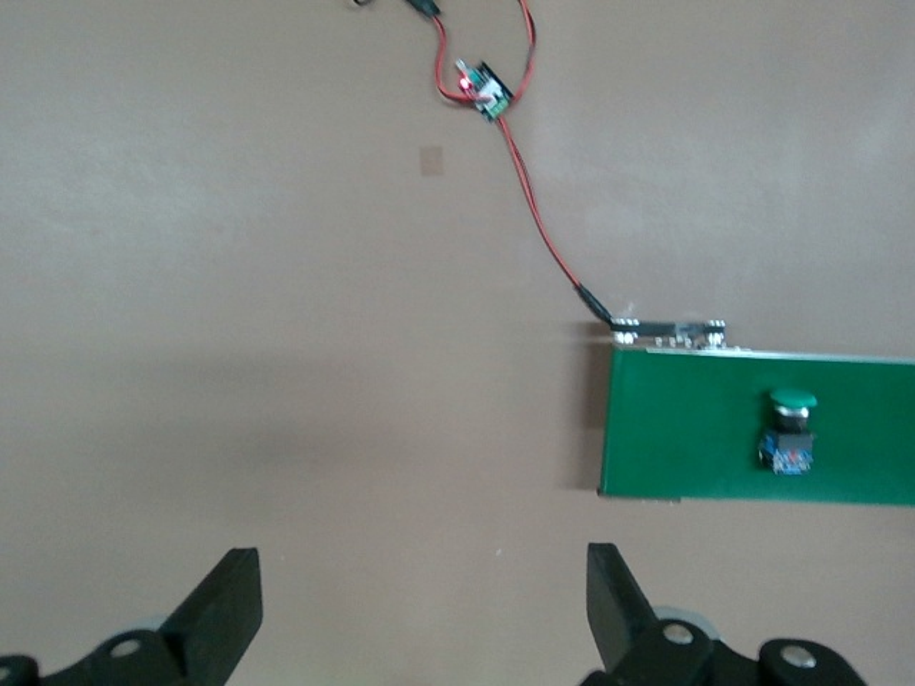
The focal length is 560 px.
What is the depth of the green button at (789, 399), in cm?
54.7
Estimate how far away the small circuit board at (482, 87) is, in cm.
56.8
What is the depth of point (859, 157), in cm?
56.9
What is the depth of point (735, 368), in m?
0.532
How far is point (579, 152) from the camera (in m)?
0.570
